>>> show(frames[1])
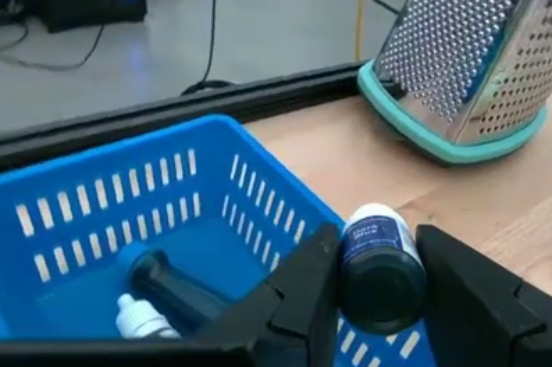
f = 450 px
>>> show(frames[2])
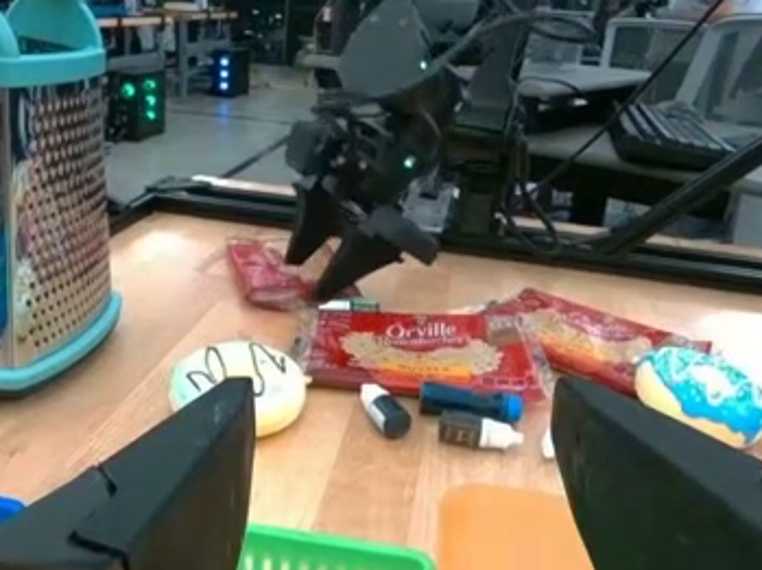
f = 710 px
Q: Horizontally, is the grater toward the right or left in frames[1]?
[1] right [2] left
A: 1
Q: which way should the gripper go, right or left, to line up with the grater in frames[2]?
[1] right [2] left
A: 2
